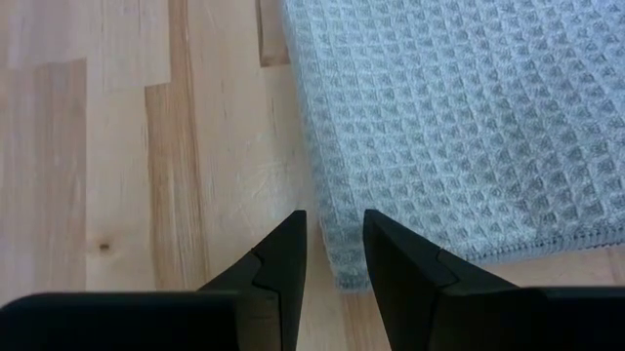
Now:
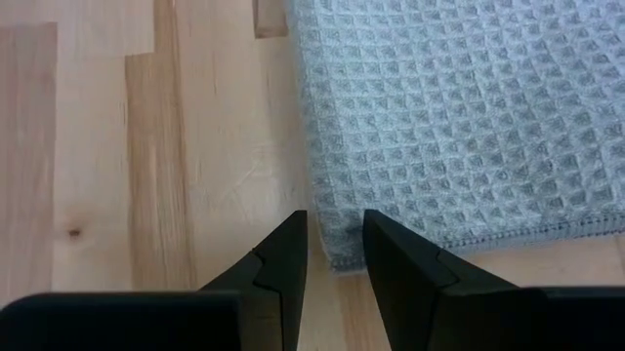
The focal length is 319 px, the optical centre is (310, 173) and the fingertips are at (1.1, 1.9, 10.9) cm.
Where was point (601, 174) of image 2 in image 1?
[590, 189]
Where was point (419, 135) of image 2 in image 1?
[416, 156]
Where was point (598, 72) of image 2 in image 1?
[584, 92]
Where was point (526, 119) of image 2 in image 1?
[516, 139]
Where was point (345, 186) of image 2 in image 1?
[347, 204]
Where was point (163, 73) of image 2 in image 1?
[179, 101]
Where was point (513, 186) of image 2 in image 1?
[507, 203]
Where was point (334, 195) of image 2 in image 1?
[336, 214]
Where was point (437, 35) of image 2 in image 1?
[429, 62]
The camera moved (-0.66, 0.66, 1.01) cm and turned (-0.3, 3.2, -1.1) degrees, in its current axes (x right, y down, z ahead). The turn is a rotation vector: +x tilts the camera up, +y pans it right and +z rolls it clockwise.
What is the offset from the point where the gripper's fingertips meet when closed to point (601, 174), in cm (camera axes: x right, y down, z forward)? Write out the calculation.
In image 1: (590, 189)
Lens distortion: small
Corrected for the turn = (590, 189) rotated by (0.3, -3.2, 1.1) degrees = (560, 192)
Disparity in x = 560 - 601 = -41 px
Pixels from centre = 560 - 310 = 250 px
Depth = (focal length · move right - pixels from centre · move ahead) / disparity = (319 · (-0.66) - 250 · 1.01) / (-41) = (-210.54 - 252.5) / (-41) = -463.04 / (-41) = 11.3 cm
Right of the camera ≈ 10.5 cm
Down from the camera ≈ 0.0 cm
Offset = (right, down, depth) - fingertips = (10.5, 0.0, 11.3) - (1.1, 1.9, 10.9) = (9.4, -1.9, 0.4) cm
If I closed now, would that point be between the fingertips? no
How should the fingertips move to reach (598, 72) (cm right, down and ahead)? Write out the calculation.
In image 1: (584, 92)
Lens distortion: small
Corrected for the turn = (584, 92) rotated by (0.3, -3.2, 1.1) degrees = (556, 99)
Disparity in x = 556 - 598 = -42 px
Pixels from centre = 556 - 310 = 246 px
Depth = (focal length · move right - pixels from centre · move ahead) / disparity = (319 · (-0.66) - 246 · 1.01) / (-42) = (-210.54 - 248.46) / (-42) = -459 / (-42) = 10.9 cm
Right of the camera ≈ 10.0 cm
Down from the camera ≈ -3.5 cm
Offset = (right, down, depth) - fingertips = (10.0, -3.5, 10.9) - (1.1, 1.9, 10.9) = (8.9, -5.4, 0.0) cm
If I closed now, would that point be between the fingertips? no
